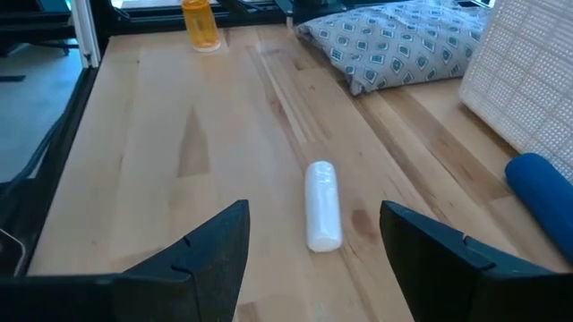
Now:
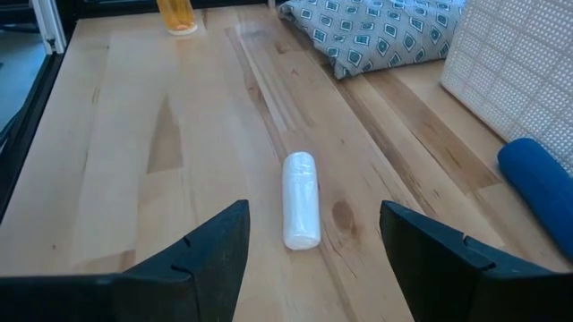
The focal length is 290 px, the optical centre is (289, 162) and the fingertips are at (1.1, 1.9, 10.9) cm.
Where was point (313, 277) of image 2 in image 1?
[335, 278]
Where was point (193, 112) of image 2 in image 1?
[219, 123]
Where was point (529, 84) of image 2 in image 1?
[548, 99]
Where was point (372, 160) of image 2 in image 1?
[388, 172]
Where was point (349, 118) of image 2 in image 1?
[366, 132]
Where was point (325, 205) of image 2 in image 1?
[344, 212]
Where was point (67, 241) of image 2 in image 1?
[106, 238]
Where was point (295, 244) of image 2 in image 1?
[317, 246]
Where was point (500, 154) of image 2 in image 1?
[508, 168]
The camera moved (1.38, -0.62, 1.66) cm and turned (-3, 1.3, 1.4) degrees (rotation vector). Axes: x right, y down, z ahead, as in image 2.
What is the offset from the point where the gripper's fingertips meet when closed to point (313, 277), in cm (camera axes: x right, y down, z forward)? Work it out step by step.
Same point in image 1: (335, 278)
Lens distortion: small
Corrected for the turn = (335, 278) rotated by (3, -1.3, -1.4) degrees = (330, 259)
Disparity in y = 259 − 277 = -18 px
Pixels from centre = 259 − 162 = 97 px
Depth = (focal length × move down − pixels from centre × move ahead) / disparity = (290 × (-0.62) − 97 × 1.66) / (-18) = (-179.8 − 161.02) / (-18) = -340.82 / (-18) = 18.9 cm
Right of the camera = (x − centre x) × depth / focal length = (313 − 289) × 18.9 / 290 = 1.6 cm
Down from the camera = (y − centre y) × depth / focal length = (277 − 162) × 18.9 / 290 = 7.5 cm
Offset = (right, down, depth) − fingertips = (1.6, 7.5, 18.9) − (1.1, 1.9, 10.9) = (0.5, 5.6, 8.0) cm
Between the fingers? no
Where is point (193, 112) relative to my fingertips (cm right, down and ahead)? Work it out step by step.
Same point in image 1: (219, 123)
Lens distortion: small
Corrected for the turn = (219, 123) rotated by (3, -1.3, -1.4) degrees = (210, 109)
Disparity in x = 210 − 193 = 17 px
Pixels from centre = 210 − 289 = -79 px
Depth = (focal length × move right − pixels from centre × move ahead) / disparity = (290 × 1.38 − (-79) × 1.66) / 17 = (400.2 − (-131.14)) / 17 = 531.34 / 17 = 31.3 cm
Right of the camera = (x − centre x) × depth / focal length = (193 − 289) × 31.3 / 290 = -10.4 cm
Down from the camera = (y − centre y) × depth / focal length = (112 − 162) × 31.3 / 290 = -5.4 cm
Offset = (right, down, depth) − fingertips = (-10.4, -5.4, 31.3) − (1.1, 1.9, 10.9) = (-11.5, -7.3, 20.4) cm
Between the fingers? no
